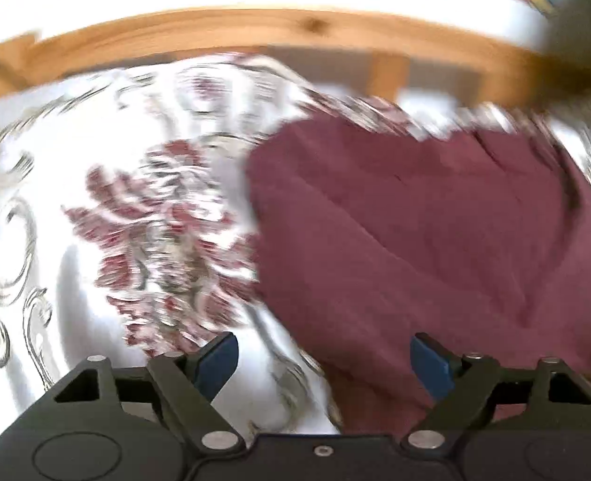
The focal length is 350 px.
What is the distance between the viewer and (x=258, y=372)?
233 mm

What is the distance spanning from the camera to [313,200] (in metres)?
0.31

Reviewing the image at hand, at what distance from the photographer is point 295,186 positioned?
32.2cm

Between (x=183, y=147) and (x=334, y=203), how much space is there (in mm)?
148

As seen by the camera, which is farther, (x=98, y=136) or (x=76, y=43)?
(x=76, y=43)

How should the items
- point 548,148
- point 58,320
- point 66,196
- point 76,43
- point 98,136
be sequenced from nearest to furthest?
point 58,320 < point 66,196 < point 98,136 < point 76,43 < point 548,148

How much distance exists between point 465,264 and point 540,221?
0.413 ft

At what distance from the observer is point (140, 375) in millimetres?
85

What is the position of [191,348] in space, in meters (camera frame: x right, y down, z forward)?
(-0.073, 0.074, 0.229)

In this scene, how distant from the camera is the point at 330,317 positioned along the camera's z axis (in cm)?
26.4

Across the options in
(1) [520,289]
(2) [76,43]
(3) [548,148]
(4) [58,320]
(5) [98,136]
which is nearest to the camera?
(4) [58,320]

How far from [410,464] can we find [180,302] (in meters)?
0.22

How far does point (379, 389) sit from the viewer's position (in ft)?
0.75

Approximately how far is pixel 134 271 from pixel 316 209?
0.529ft

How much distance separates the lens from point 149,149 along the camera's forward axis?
10.98 inches

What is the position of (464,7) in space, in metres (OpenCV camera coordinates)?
(0.263, -0.382, 0.427)

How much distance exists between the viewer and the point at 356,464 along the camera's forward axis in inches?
2.03

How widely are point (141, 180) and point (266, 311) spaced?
5.69 inches

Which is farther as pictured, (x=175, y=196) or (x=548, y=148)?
(x=548, y=148)

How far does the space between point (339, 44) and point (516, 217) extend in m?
0.30

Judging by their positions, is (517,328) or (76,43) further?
(76,43)

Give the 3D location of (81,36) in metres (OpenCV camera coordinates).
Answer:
(-0.280, -0.262, 0.334)

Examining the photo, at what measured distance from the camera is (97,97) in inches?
10.63
